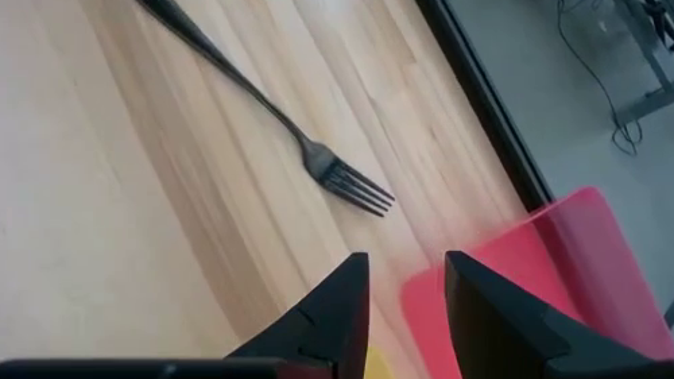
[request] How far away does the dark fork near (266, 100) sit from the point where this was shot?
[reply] About 290mm
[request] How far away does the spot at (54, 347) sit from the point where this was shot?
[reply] About 200mm
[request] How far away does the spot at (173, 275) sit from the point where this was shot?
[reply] About 231mm
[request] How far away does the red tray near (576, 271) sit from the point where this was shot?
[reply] About 361mm
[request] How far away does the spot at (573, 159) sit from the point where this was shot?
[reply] About 1952mm
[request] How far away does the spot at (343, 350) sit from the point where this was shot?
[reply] About 62mm
